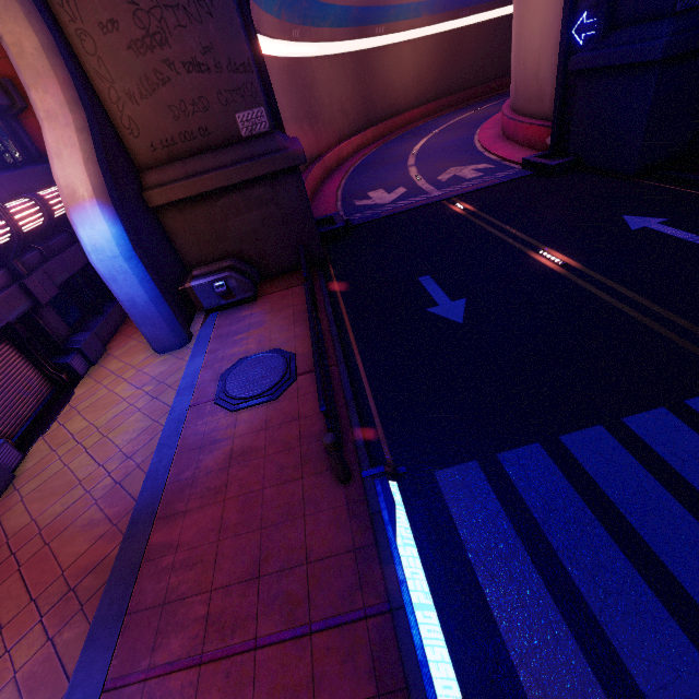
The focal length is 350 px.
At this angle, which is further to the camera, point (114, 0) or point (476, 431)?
point (114, 0)

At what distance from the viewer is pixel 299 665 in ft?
13.3

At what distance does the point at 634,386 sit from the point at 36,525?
11.2m

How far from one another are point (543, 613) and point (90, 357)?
1283 cm

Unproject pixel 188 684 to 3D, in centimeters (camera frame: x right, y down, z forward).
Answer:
(-191, 397, 414)

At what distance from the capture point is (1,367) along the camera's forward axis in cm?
891

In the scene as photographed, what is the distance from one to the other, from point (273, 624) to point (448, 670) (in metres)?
2.13

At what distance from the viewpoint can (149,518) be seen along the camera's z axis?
20.0 ft

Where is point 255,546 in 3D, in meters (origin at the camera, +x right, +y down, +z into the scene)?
(-1.43, 2.98, 5.28)

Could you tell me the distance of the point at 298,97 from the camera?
24703mm

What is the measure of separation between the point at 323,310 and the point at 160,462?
5.76 meters

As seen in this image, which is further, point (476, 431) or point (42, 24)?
point (42, 24)

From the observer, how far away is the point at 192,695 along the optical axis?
4055mm

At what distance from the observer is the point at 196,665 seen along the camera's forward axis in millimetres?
4273

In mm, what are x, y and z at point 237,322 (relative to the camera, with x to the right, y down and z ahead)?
(-3591, -858, 11211)

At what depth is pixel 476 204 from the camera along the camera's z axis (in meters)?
15.2

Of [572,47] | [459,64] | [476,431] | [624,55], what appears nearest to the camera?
[476,431]

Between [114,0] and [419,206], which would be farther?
[419,206]

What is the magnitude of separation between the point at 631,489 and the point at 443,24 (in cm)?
5430

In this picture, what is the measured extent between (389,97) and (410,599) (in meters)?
46.3

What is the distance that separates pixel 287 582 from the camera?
15.7 ft

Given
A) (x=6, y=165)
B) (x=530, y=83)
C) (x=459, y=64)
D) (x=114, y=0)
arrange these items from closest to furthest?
(x=114, y=0) < (x=6, y=165) < (x=530, y=83) < (x=459, y=64)

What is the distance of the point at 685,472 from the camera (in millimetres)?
4891
